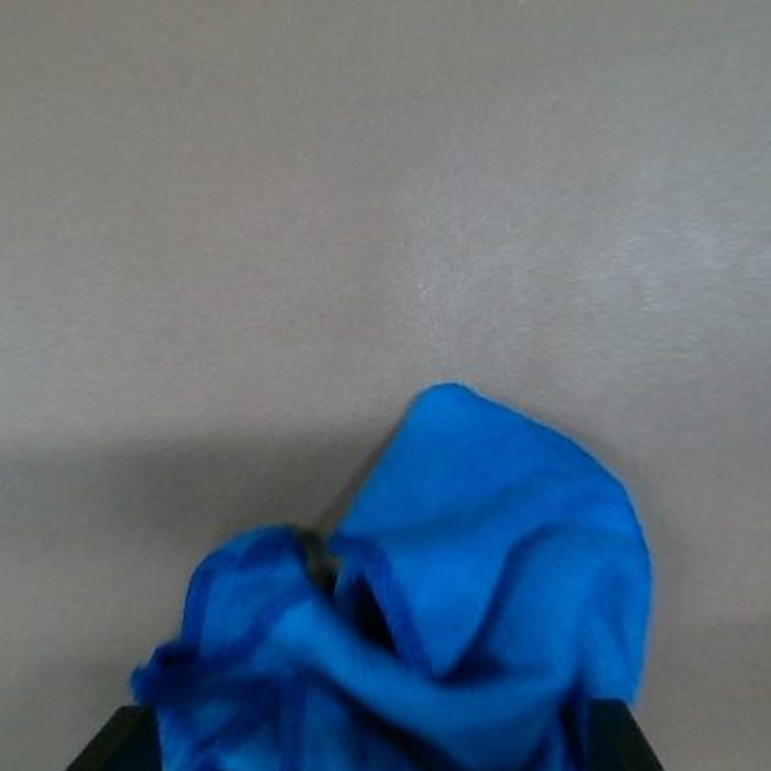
Give me the range from the camera to the blue cloth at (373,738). Answer in a sentence.
Its depth is about 151 mm.
